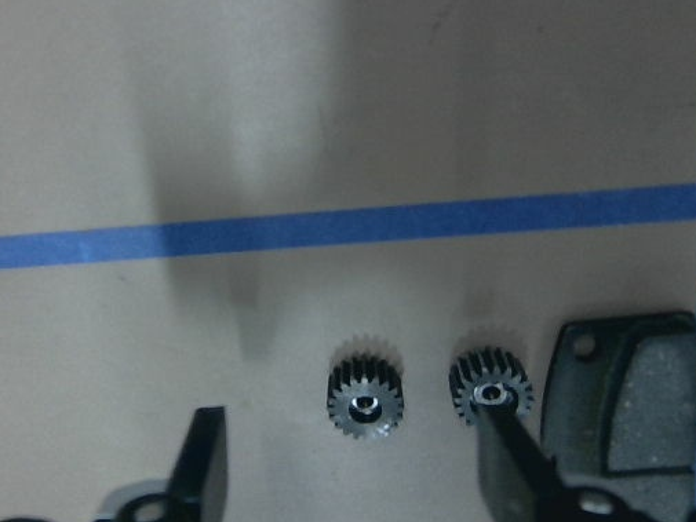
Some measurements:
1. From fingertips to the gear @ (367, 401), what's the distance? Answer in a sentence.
The gear @ (367, 401) is 1.0 inches away.
